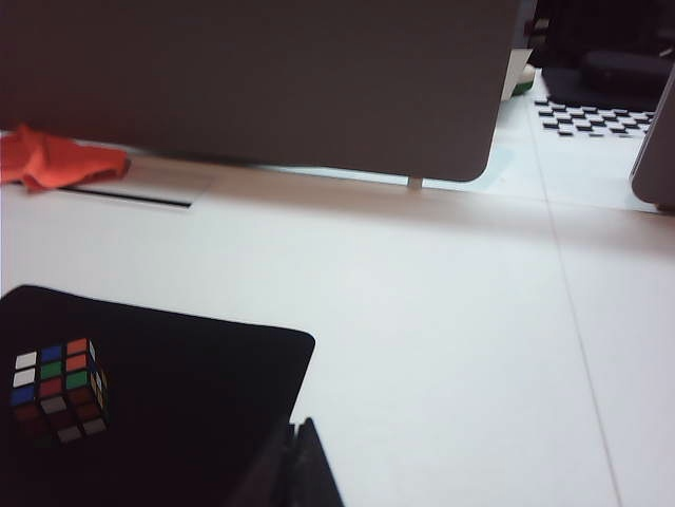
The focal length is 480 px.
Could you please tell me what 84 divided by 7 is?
It is 12
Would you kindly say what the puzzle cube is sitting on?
The puzzle cube is sitting on a black mat with rounded corners.
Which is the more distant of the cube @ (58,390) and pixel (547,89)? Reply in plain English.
Pixel (547,89) is more distant.
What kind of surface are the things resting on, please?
A white tabletop
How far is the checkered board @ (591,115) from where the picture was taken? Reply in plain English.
I'd say 101.7 cm.
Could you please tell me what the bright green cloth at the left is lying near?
The cloth at the left is actually orange-red, not green, and it lies near a black strip.
